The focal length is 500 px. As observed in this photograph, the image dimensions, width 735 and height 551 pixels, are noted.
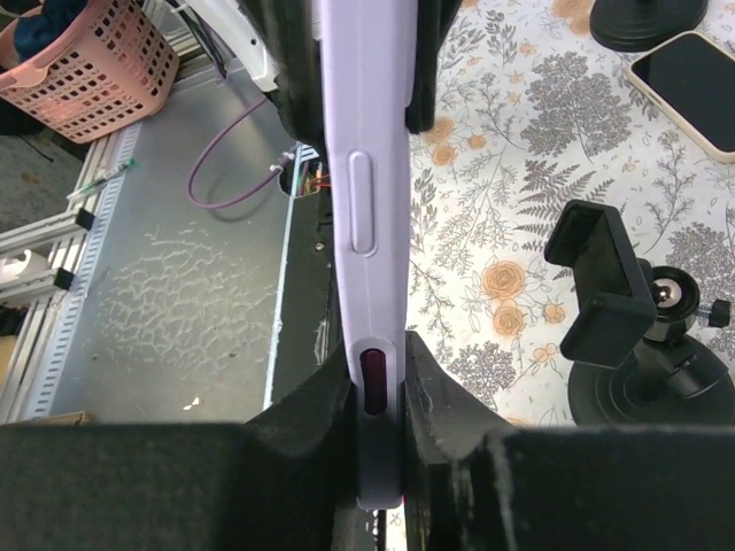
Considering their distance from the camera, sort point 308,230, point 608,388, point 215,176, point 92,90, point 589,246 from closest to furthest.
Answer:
1. point 589,246
2. point 608,388
3. point 308,230
4. point 215,176
5. point 92,90

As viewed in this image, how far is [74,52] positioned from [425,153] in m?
0.569

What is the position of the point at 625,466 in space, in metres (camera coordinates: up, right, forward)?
(-0.013, 0.017, 0.032)

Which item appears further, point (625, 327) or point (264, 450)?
point (625, 327)

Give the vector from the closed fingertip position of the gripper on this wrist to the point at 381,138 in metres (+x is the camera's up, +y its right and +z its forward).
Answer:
(0.042, -0.002, -0.068)

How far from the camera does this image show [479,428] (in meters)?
0.076

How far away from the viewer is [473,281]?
1.552 ft

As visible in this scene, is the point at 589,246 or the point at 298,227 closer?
the point at 589,246

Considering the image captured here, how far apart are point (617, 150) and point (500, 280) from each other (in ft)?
0.561

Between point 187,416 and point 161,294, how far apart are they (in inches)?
7.21

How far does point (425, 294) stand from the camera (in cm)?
48.9

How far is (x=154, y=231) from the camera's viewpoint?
72.2cm

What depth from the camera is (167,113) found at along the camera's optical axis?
33.75 inches

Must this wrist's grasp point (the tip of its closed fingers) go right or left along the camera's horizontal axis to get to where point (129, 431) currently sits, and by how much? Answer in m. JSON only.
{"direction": "left", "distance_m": 0.022}

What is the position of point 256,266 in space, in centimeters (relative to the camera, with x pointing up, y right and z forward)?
(1.0, -13.2, 60.2)

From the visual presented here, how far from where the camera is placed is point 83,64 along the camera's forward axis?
0.771 m

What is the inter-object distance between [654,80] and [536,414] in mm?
345

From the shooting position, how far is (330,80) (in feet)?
0.255

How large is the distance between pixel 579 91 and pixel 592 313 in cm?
42.0

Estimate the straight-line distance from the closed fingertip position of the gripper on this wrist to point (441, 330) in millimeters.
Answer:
324

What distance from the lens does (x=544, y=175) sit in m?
0.492

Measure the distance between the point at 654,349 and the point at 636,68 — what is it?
14.57 inches

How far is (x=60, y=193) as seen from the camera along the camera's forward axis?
7.167 feet

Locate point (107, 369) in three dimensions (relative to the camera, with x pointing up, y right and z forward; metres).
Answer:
(-0.118, -0.328, 0.635)

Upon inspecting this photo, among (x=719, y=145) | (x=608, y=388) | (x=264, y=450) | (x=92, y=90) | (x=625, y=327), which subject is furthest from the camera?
(x=92, y=90)

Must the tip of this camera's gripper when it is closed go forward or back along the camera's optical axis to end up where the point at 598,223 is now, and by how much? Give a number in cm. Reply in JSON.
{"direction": "forward", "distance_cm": 7.4}

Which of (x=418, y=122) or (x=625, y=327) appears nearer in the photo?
(x=418, y=122)
